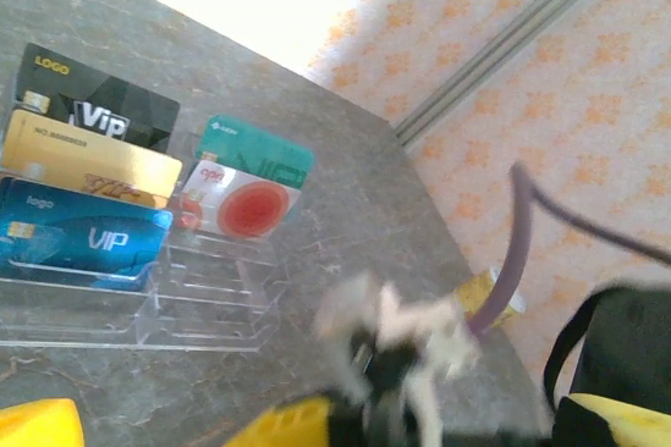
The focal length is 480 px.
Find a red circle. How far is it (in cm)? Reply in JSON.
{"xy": [256, 207], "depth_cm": 33.8}
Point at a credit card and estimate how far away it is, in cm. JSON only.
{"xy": [51, 152], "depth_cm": 24.0}
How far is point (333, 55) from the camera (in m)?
0.752
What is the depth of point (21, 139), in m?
0.228
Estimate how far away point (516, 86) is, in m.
0.815
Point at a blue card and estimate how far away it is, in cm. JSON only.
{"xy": [54, 236], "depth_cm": 25.0}
